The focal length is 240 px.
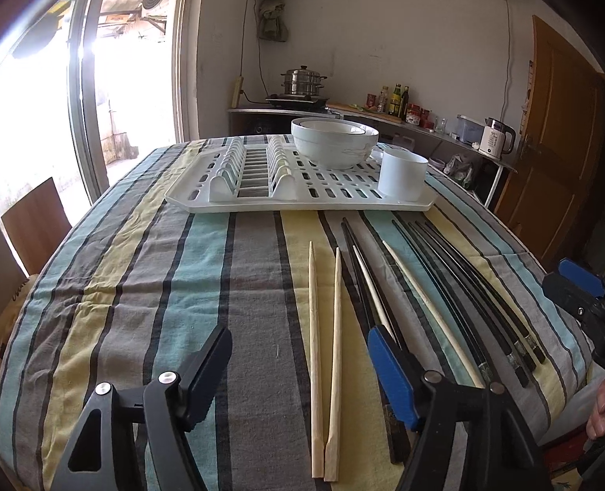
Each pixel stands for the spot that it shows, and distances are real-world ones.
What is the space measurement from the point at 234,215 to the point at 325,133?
187 millimetres

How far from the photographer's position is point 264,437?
0.099 m

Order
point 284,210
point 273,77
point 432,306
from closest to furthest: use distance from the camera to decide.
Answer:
point 432,306 → point 284,210 → point 273,77

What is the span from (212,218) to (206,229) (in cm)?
2.3

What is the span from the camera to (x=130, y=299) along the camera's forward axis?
6.40 inches

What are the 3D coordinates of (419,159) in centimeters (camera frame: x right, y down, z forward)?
(17.6, -13.3, 31.8)

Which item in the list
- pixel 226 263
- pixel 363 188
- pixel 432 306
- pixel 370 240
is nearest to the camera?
pixel 432 306

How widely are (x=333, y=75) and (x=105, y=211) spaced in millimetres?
1768

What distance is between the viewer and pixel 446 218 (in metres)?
0.323

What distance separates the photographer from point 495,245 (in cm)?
28.2

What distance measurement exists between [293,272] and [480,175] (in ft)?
5.885

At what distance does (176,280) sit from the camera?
0.185m

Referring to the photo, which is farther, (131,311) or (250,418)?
(131,311)

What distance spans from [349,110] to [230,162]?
1135 mm

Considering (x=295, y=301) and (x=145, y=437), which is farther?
(x=295, y=301)

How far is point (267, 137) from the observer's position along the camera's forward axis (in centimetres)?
57.8

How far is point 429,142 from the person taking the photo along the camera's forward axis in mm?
1468

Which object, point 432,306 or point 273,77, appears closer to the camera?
point 432,306

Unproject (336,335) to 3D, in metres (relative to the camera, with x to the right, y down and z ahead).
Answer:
(0.024, 0.062, 0.156)

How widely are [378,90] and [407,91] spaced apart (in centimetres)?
20.6

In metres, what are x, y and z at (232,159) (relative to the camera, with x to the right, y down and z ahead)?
(-0.110, -0.139, 0.356)

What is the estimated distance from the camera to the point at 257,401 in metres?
0.117

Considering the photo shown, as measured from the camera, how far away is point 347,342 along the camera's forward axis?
0.154 m
